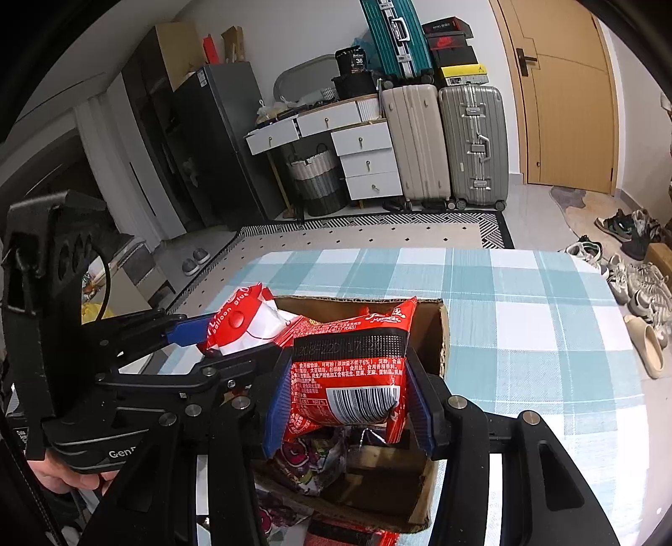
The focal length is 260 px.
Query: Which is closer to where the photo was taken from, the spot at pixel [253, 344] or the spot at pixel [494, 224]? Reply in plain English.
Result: The spot at pixel [253, 344] is nearer the lens.
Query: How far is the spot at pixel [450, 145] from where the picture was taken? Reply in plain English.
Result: About 1.19 m from the camera.
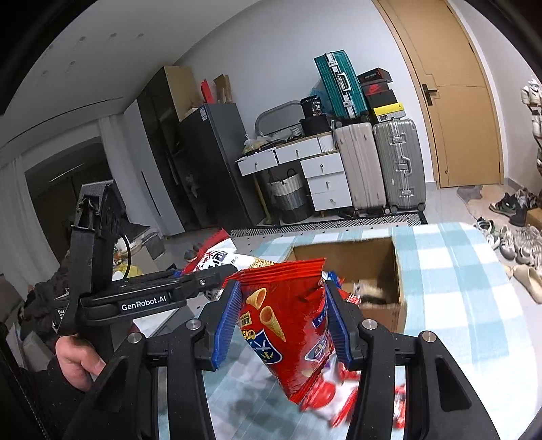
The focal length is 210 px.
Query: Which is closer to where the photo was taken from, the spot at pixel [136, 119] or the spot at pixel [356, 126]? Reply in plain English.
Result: The spot at pixel [356, 126] is nearer the lens.
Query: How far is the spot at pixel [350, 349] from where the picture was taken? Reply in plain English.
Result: About 0.07 m from the camera.
